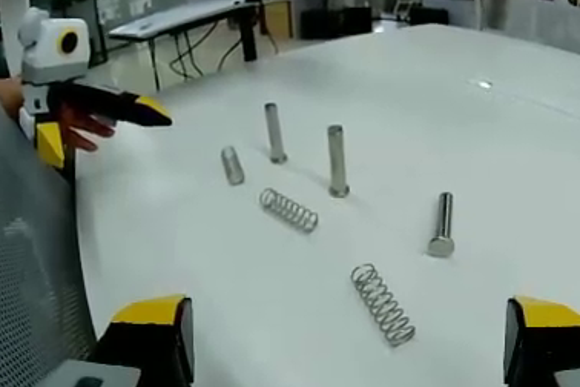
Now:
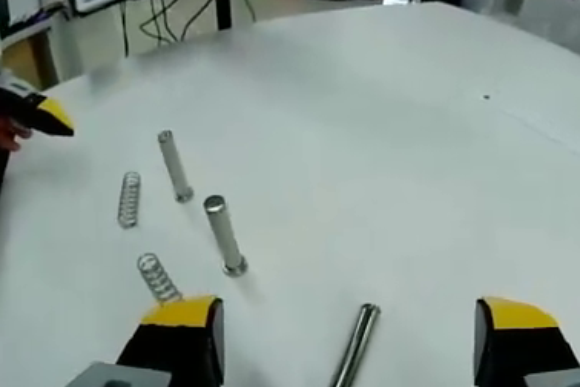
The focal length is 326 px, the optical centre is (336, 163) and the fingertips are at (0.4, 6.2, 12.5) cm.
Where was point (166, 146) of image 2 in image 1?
[270, 114]
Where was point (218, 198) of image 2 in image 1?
[335, 128]
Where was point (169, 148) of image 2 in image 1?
[273, 116]
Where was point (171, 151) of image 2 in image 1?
[274, 119]
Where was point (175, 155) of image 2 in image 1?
[277, 123]
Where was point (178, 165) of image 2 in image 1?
[278, 131]
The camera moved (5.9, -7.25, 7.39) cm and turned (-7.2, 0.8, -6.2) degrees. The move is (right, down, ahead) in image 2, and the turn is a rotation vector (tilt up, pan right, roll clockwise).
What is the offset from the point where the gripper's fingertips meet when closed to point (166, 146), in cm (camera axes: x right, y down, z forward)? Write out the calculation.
In image 1: (270, 114)
Lens distortion: too large to triangulate
Depth ≈ 20.0 cm
Right of the camera ≈ -11.6 cm
Down from the camera ≈ -1.1 cm
From the fingertips = (right, down, depth) - fingertips = (-11.6, -1.1, 20.0) - (0.4, 6.2, 12.5) = (-12.0, -7.3, 7.5) cm
Between the fingers? no
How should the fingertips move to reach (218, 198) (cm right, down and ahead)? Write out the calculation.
In image 1: (335, 128)
Lens distortion: small
Corrected for the turn = (335, 128) rotated by (7.2, -0.8, 6.2) degrees = (336, 86)
Disparity in x = 336 - 218 = 118 px
Pixels from centre = 336 - 336 = 0 px
Depth = (focal length · move right - pixels from centre · move ahead) / disparity = (326 · 5.9 - 0 · 7.39) / 118 = (1923.4 - 0) / 118 = 1923.4 / 118 = 16.3 cm
Right of the camera ≈ -6.2 cm
Down from the camera ≈ 1.9 cm
From the fingertips = (right, down, depth) - fingertips = (-6.2, 1.9, 16.3) - (0.4, 6.2, 12.5) = (-6.6, -4.3, 3.8) cm
Between the fingers? no
